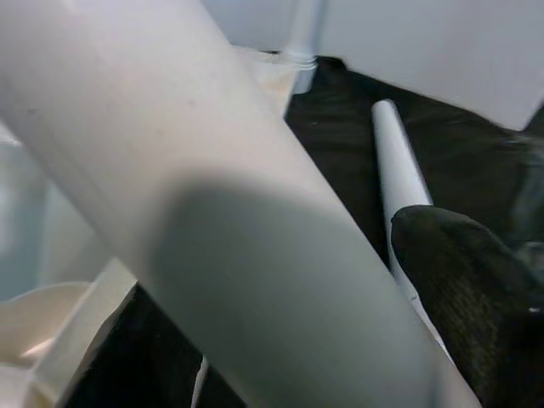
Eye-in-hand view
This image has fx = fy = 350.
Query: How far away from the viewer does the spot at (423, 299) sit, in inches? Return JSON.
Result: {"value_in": 2.9}
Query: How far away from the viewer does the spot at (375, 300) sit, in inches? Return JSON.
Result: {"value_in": 2.5}
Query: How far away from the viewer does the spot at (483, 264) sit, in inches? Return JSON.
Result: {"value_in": 2.4}
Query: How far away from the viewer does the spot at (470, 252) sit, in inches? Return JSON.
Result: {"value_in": 2.6}
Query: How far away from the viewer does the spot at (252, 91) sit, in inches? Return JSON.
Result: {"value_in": 2.7}
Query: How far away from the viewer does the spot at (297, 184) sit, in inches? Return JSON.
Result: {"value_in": 2.5}
